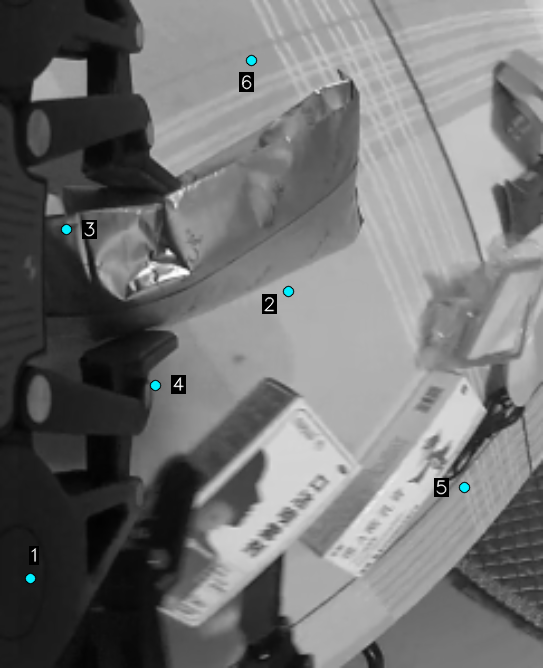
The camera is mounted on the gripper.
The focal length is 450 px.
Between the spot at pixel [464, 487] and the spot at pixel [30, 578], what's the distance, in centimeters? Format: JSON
{"answer_cm": 31.8}
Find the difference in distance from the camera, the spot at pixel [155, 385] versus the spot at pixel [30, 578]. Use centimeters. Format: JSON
{"answer_cm": 13.3}
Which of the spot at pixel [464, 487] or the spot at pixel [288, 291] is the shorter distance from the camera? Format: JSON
{"answer": "spot at pixel [288, 291]"}
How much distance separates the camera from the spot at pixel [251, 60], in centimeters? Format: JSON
{"answer_cm": 17.7}
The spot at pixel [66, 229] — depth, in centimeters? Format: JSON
{"answer_cm": 10.6}
